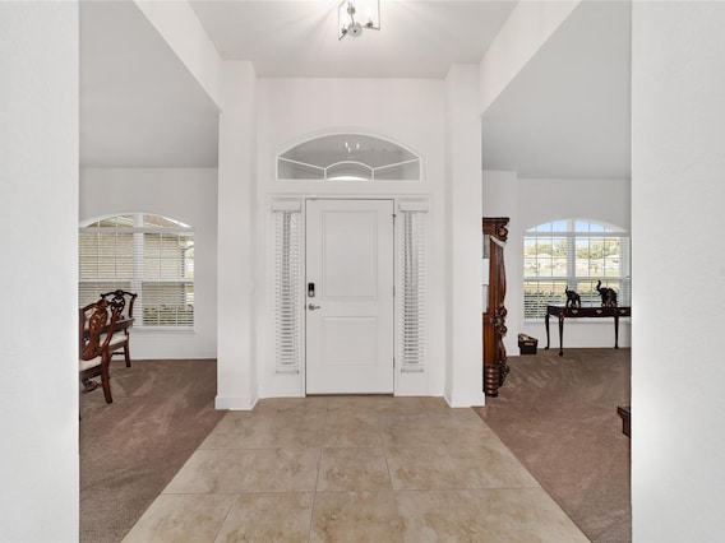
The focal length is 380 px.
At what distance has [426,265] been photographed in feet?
12.8

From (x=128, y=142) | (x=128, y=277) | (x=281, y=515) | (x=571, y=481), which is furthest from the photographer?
(x=128, y=277)

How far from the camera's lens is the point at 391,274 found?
3.89 meters

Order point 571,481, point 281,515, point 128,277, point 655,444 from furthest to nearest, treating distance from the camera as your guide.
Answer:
1. point 128,277
2. point 571,481
3. point 281,515
4. point 655,444

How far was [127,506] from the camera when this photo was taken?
2.08m

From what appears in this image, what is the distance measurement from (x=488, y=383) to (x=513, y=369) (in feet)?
4.08

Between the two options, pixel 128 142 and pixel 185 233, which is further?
pixel 185 233

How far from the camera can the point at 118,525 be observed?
192 centimetres

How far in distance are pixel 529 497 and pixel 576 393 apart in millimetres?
2252

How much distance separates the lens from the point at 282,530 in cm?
186

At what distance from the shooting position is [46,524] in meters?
0.78

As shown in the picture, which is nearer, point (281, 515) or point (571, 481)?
point (281, 515)

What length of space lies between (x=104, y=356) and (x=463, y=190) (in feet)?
12.5

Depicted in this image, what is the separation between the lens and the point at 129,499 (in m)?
2.14

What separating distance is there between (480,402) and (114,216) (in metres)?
5.63

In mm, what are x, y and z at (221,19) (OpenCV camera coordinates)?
(-1086, -1940, 2885)

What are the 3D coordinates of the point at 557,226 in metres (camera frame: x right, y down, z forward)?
(3.24, -0.76, 6.32)

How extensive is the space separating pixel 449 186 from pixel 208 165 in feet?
11.8

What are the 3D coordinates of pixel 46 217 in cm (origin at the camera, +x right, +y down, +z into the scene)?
(-68, -12, 80)

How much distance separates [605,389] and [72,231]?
15.9 ft

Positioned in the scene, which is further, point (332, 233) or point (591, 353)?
point (591, 353)

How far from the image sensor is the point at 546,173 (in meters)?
5.93

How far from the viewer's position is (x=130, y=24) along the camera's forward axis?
89.5 inches
